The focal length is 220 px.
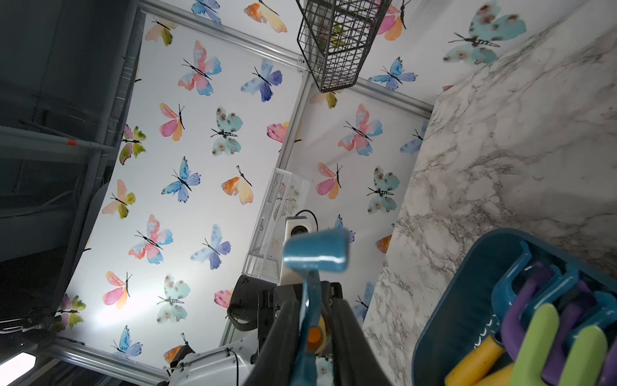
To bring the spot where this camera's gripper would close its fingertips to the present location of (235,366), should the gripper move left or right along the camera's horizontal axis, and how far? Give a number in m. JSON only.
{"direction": "left", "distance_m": 0.112}

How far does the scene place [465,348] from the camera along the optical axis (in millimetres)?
299

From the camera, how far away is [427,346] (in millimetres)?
307

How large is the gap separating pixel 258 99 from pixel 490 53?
59.9 centimetres

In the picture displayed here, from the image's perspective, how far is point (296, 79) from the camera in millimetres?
696

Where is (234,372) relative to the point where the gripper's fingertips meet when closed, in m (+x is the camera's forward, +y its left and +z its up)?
(0.224, 0.113, -0.199)

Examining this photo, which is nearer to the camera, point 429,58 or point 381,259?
point 429,58

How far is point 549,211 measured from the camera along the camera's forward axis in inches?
10.13

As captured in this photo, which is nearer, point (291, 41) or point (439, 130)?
point (439, 130)

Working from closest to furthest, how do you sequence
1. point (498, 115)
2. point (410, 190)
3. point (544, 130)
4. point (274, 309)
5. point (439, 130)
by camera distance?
point (274, 309) → point (544, 130) → point (498, 115) → point (439, 130) → point (410, 190)

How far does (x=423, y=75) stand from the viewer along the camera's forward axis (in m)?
0.563

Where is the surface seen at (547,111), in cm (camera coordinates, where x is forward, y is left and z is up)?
(29.5, -32.6, 10.3)

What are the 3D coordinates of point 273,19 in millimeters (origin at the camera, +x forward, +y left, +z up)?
(555, 95, 413)

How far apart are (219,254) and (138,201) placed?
32.2 centimetres

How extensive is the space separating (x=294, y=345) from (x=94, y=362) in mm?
1029

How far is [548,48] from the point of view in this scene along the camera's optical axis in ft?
1.053

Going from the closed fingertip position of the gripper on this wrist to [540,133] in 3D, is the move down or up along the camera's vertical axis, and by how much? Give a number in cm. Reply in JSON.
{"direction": "up", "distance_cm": 12.6}

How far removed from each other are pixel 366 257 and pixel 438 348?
1.379 ft

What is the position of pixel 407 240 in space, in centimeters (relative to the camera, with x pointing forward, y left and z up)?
(55.2, -24.9, -11.7)

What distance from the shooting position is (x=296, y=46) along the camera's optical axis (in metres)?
0.629

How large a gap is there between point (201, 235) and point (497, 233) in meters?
0.772

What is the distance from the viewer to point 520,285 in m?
0.240

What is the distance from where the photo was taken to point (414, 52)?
499mm

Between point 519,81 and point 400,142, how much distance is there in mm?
358

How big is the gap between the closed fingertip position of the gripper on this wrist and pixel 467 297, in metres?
0.290

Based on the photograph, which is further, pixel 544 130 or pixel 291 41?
pixel 291 41

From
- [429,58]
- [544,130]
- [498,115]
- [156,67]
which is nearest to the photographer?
[544,130]
